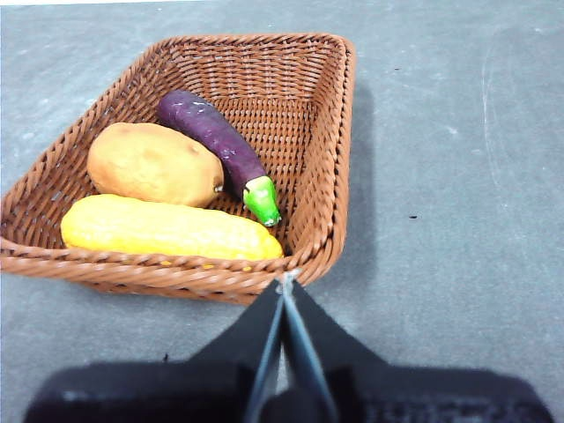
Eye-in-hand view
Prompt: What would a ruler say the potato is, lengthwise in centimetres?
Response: 8.6 cm.

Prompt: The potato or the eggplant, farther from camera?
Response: The eggplant.

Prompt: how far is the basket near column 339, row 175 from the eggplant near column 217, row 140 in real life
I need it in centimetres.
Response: 10.1 cm.

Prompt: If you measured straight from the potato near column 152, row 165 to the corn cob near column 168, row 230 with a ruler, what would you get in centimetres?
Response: 4.7 cm.

